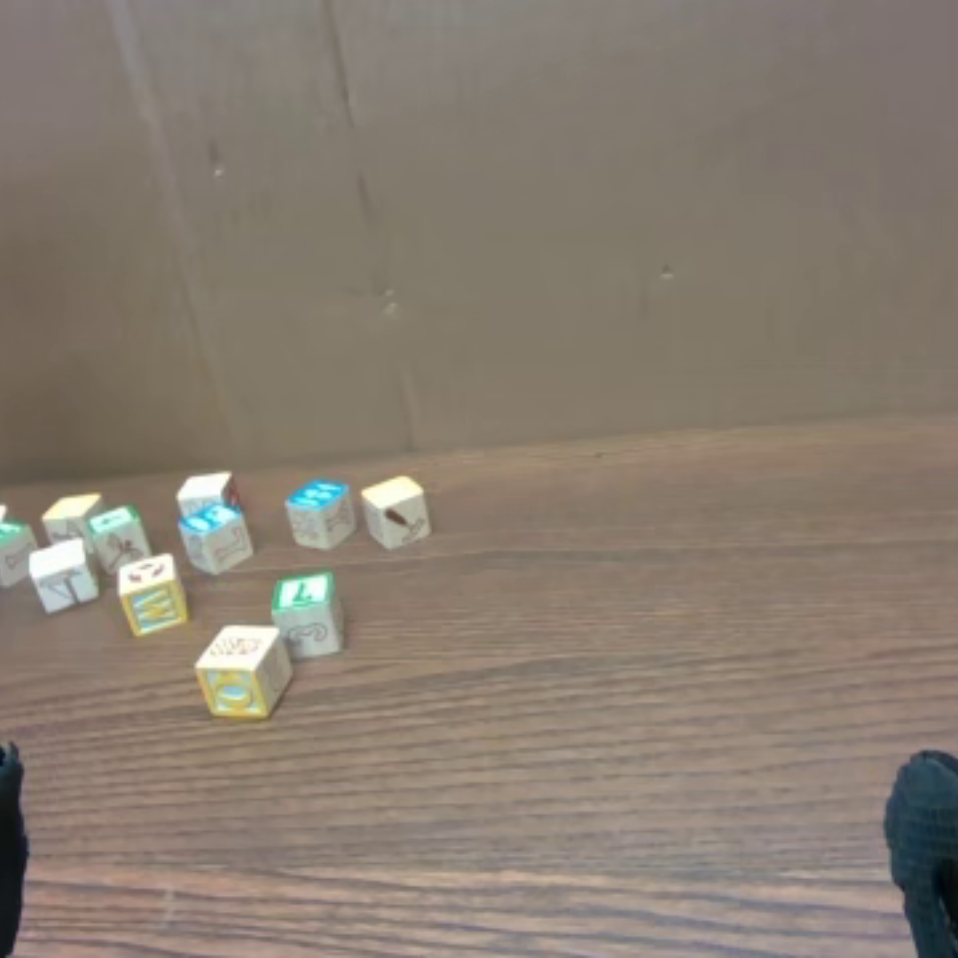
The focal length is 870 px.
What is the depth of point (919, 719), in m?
0.34
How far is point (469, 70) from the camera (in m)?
0.54
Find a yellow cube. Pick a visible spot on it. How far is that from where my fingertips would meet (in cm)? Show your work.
Where the fingertips would meet: at (474, 792), depth ≈ 9.5 cm
Yellow cube: at (150, 586), depth ≈ 47.0 cm
Forward = object depth - fingertip depth = 47.0 - 9.5 = 37.5 cm
Right of the fingertips ≈ -17.8 cm
Down from the fingertips ≈ 2.6 cm
Straight-line distance = sqrt(forward^2 + right^2 + down^2) = sqrt(37.5^2 + (-17.8)^2 + 2.6^2) = 41.6 cm
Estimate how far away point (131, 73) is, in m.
0.57
